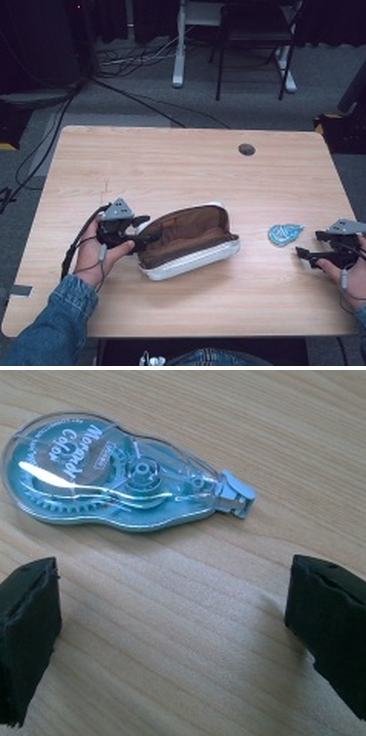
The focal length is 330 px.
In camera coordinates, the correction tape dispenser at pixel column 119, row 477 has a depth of 12 centimetres.
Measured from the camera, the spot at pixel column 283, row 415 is 16 centimetres away.
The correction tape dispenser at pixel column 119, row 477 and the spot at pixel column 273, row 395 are 10 centimetres apart.
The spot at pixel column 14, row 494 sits 11 centimetres from the camera.
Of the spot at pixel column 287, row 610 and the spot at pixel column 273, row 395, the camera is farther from the spot at pixel column 273, row 395.
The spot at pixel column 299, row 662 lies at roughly 10 centimetres from the camera.
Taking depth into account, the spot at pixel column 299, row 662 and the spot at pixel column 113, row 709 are 6 centimetres apart.
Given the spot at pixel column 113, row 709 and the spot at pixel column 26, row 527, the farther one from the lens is the spot at pixel column 26, row 527.
